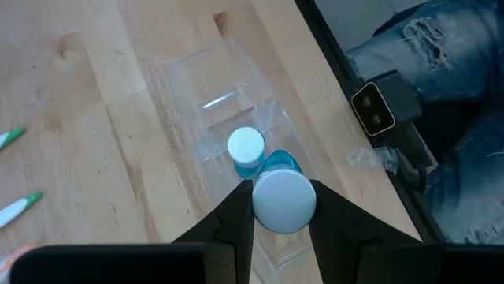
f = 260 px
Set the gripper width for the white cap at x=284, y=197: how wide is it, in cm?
2.2 cm
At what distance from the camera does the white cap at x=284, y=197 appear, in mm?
The camera is 87 mm from the white cap at x=284, y=197.
